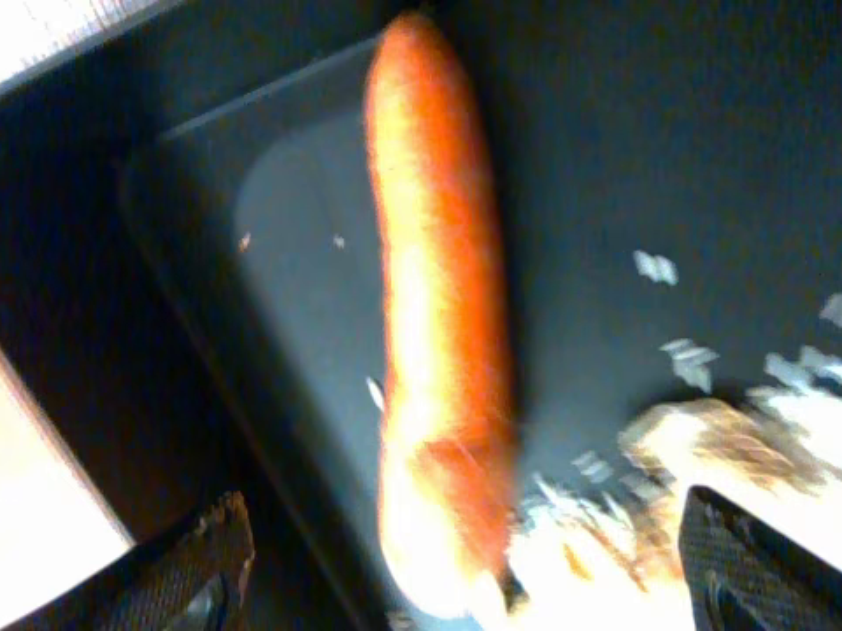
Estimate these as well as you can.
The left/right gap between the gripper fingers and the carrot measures 4 mm to the left.
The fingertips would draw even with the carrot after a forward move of 32 mm.
